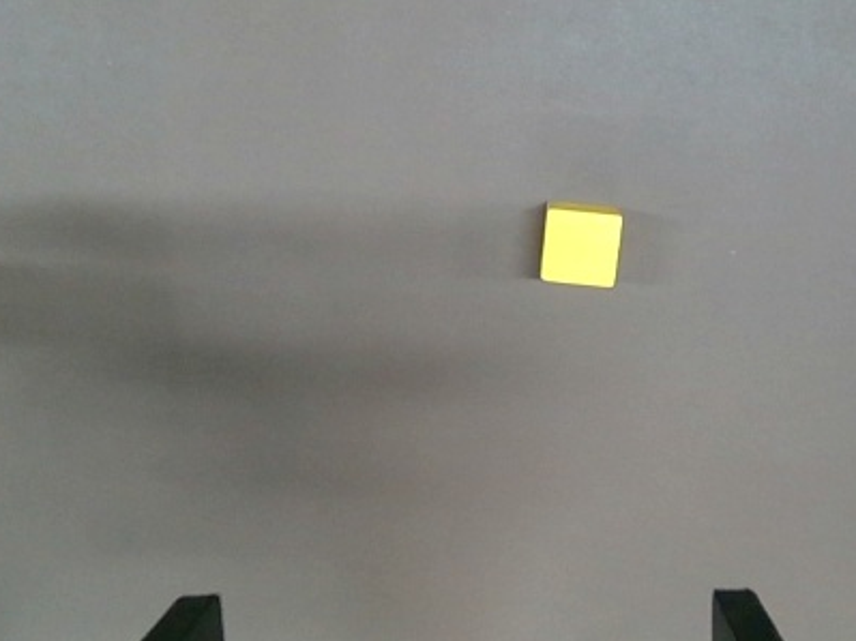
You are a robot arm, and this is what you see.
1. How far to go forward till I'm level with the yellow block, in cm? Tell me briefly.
Still 39 centimetres.
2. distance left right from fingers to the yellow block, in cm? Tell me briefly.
That's 5 centimetres right.
